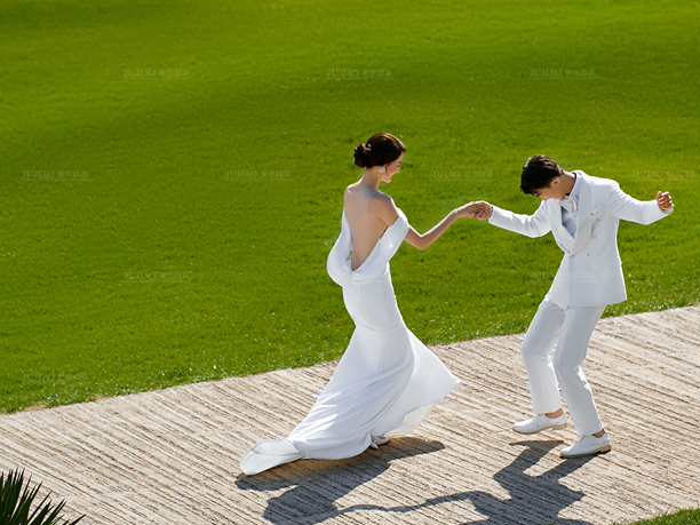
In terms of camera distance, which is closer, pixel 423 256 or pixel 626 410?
pixel 626 410

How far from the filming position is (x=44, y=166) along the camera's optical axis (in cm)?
4177

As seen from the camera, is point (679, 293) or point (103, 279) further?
point (103, 279)

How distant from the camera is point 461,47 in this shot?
5136cm

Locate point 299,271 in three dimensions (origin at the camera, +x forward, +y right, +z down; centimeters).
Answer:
(3308, -82, 15)

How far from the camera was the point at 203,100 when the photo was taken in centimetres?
4681

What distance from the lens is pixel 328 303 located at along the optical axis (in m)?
30.7

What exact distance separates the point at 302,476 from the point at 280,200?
20130 mm

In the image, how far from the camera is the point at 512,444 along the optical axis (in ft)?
63.5

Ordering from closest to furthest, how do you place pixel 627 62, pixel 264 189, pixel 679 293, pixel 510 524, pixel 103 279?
pixel 510 524, pixel 679 293, pixel 103 279, pixel 264 189, pixel 627 62

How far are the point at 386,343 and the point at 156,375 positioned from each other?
6402 mm

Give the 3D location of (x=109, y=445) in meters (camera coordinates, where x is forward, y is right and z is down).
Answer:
(20.31, -2.37, 1.81)

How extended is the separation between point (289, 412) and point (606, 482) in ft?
16.3

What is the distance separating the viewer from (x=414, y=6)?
187 feet

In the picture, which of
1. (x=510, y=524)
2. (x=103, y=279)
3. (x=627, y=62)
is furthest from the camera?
(x=627, y=62)

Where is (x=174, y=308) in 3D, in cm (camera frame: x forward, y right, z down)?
(3099, -264, 69)

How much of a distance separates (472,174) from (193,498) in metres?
22.0

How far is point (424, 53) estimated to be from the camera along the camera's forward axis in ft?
166

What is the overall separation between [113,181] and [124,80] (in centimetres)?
966

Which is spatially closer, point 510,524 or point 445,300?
point 510,524

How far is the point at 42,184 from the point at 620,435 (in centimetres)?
2323

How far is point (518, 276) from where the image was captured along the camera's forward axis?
1254 inches

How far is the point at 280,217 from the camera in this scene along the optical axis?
37.2 m
